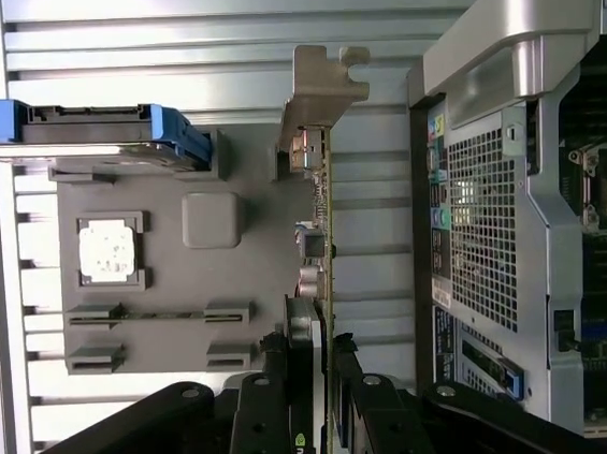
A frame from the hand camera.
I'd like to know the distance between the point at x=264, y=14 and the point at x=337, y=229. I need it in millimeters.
Approx. 191 millimeters.
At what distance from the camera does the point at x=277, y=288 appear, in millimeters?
Approx. 358 millimeters.
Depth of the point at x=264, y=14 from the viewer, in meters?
Approx. 0.349 meters.
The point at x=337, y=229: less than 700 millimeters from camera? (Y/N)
Y.
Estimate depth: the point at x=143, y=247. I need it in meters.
Approx. 0.349 meters.
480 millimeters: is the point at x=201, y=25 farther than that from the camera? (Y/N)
N.
